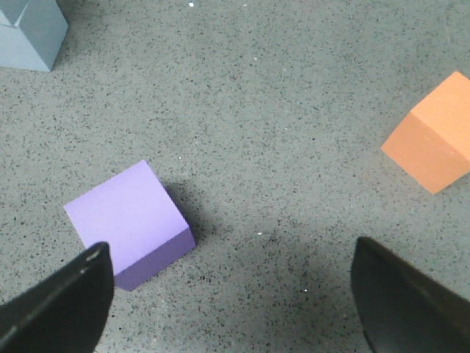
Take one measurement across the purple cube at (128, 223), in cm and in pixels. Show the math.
Physical size ≈ 7.9 cm
Edge pixels: (102, 183), (160, 271)
Size in the image = √((160 − 102)² + (271 − 183)²) = 105 px
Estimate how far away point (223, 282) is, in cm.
27.9
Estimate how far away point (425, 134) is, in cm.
27.7
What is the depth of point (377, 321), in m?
0.100
